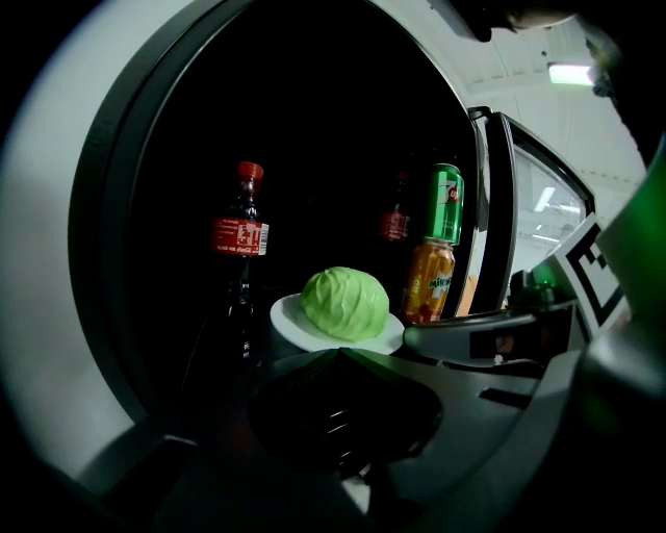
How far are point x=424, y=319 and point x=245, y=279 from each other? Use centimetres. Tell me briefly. I'd say 21.8 cm.
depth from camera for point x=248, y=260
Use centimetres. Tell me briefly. Approximately 12.7 cm.
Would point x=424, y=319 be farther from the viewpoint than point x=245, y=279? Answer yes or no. Yes.
